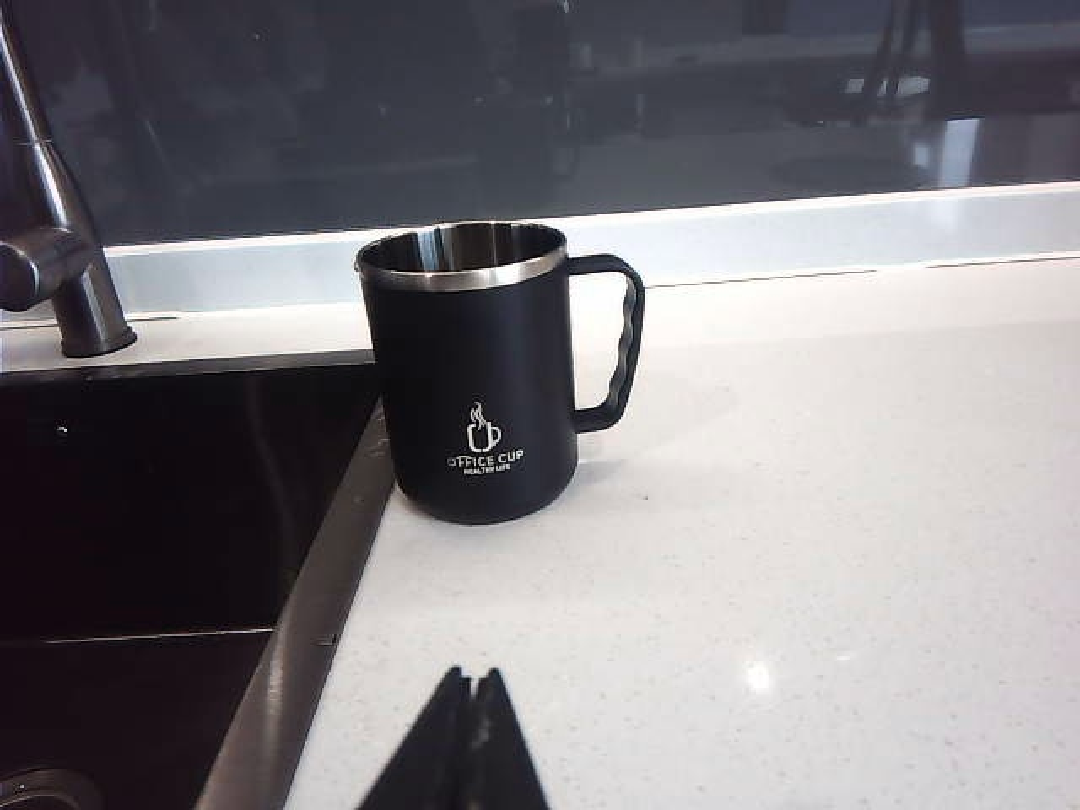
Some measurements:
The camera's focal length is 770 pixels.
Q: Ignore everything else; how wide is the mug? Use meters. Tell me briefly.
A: Just about 0.112 m.
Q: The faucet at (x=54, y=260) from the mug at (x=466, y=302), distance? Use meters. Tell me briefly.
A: Around 0.358 m, point to point.
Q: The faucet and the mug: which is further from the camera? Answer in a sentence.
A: The faucet is the farther one.
